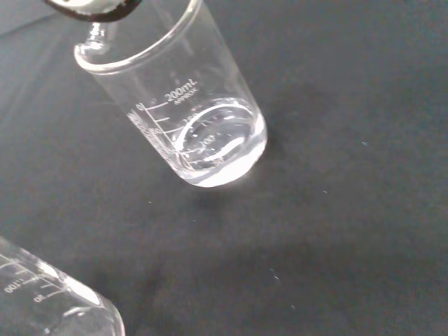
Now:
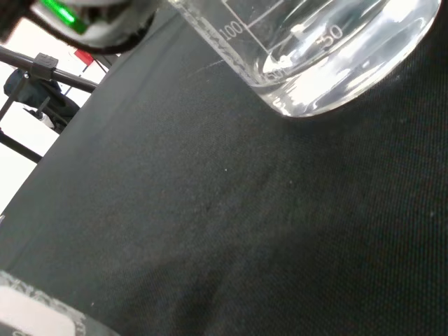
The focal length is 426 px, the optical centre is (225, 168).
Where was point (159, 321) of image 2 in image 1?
[122, 288]
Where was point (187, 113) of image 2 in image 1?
[103, 144]
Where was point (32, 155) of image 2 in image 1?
out of view
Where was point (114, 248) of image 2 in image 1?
[62, 242]
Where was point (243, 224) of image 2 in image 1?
[169, 239]
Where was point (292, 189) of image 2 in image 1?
[196, 224]
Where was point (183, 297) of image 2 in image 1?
[136, 276]
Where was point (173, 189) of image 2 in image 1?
[108, 206]
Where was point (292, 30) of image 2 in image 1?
[203, 149]
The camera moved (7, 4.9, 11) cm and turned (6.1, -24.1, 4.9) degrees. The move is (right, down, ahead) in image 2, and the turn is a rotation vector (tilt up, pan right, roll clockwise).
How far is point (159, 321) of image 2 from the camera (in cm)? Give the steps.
In image 1: (122, 288)
Lens distortion: small
Corrected for the turn = (122, 288) rotated by (-6.1, 24.1, -4.9) degrees = (317, 339)
Parallax in x = 317 - 159 = 158 px
Pixels from centre = 317 - 225 = 92 px
Depth = (focal length · move right - pixels from centre · move ahead) / parallax = (426 · 7 - 92 · 11) / 158 = (2982 - 1012) / 158 = 1970 / 158 = 12.5 cm
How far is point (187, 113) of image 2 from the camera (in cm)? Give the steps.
In image 1: (103, 144)
Lens distortion: small
Corrected for the turn = (103, 144) rotated by (-6.1, 24.1, -4.9) degrees = (286, 193)
Parallax in x = 286 - 187 = 99 px
Pixels from centre = 286 - 225 = 61 px
Depth = (focal length · move right - pixels from centre · move ahead) / parallax = (426 · 7 - 61 · 11) / 99 = (2982 - 671) / 99 = 2311 / 99 = 23.3 cm
